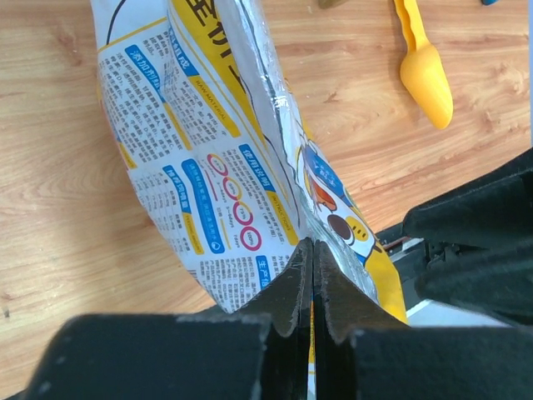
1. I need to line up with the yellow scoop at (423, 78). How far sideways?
For the yellow scoop at (423, 78): 5.8 inches right.
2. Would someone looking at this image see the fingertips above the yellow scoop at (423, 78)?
No.
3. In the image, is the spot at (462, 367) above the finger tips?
No.
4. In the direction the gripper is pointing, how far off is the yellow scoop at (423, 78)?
Roughly 14.3 inches.
